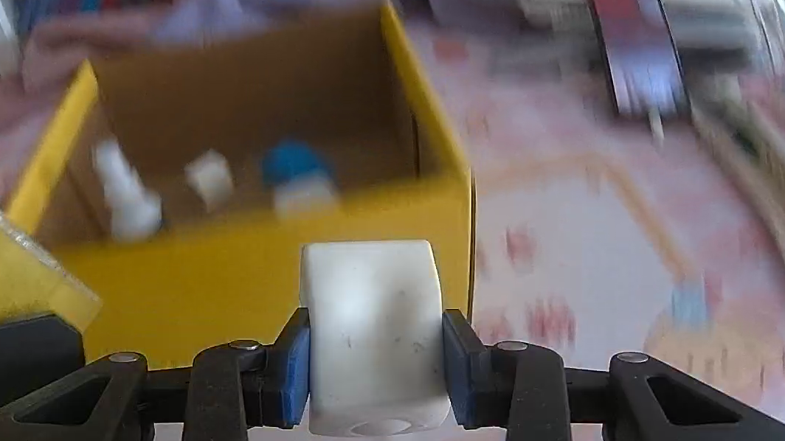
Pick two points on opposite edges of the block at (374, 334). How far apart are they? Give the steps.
True size: about 4.8 cm
Edge pixels: (368, 241), (381, 436)
Apparent size = sqrt((381 - 368)^2 + (436 - 241)^2) = 195 px
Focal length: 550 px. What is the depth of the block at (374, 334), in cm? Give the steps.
Distance = focal length * true size / apparent size = 550 * 4.8 / 195 = 13.5 cm
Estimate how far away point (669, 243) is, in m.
0.336
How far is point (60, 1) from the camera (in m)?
0.675
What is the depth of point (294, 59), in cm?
40.2
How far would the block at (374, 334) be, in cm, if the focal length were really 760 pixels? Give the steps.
Distance = focal length * true size / apparent size = 760 * 4.8 / 195 = 18.7 cm
